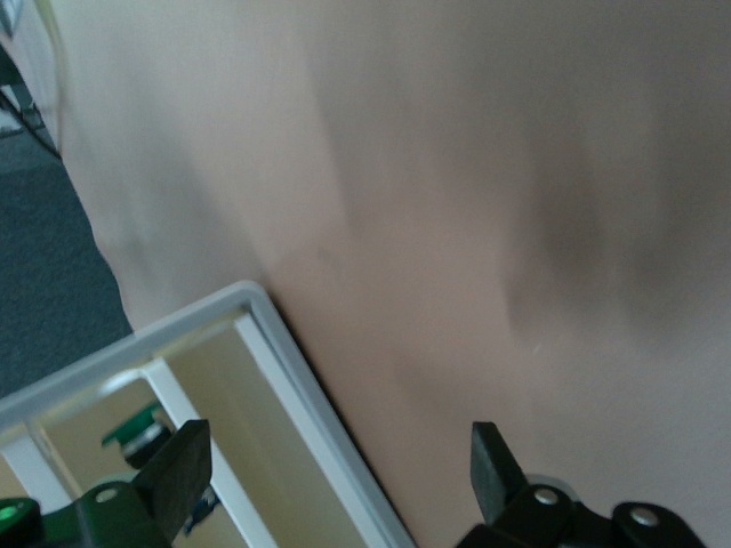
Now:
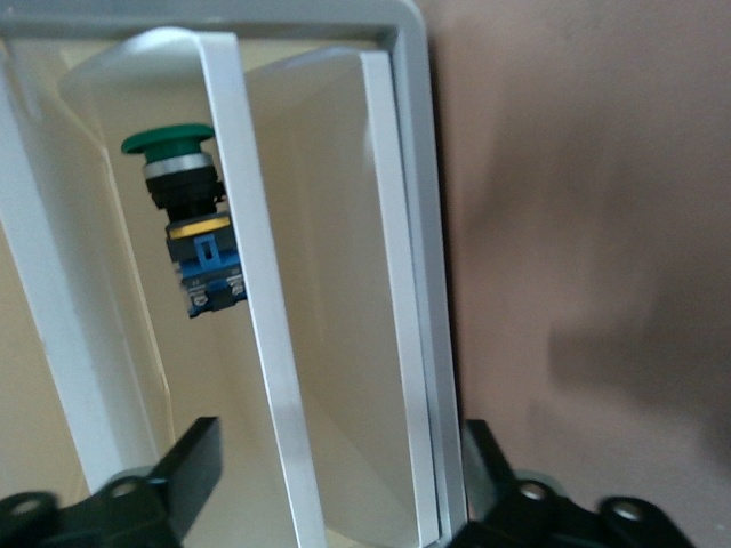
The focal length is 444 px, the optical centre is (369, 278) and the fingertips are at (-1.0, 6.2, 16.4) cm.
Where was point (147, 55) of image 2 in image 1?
[114, 392]
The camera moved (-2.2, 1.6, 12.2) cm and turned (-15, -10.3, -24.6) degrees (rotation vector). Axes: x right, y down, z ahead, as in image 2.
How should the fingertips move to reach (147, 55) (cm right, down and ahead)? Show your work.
In image 1: (114, 392)
Lens distortion: small
Corrected for the turn = (114, 392) rotated by (15, 10.3, 24.6) degrees = (212, 182)
Disparity in y = 182 − 55 = 127 px
Pixels from centre = 182 − 278 = -96 px
Depth = (focal length × move down − pixels from centre × move ahead) ÷ disparity = (444 × 1.6 − (-96) × 12.2) ÷ 127 = (710.4 − (-1171.2)) ÷ 127 = 1881.6 ÷ 127 = 14.8 cm
Right of the camera = (x − centre x) × depth ÷ focal length = (147 − 369) × 14.8 ÷ 444 = -7.4 cm
Down from the camera = (y − centre y) × depth ÷ focal length = (55 − 278) × 14.8 ÷ 444 = -7.4 cm
From the fingertips = (right, down, depth) − fingertips = (-7.4, -7.4, 14.8) − (-1.0, 6.2, 16.4) = (-6.4, -13.6, -1.6) cm
Between the fingers? no
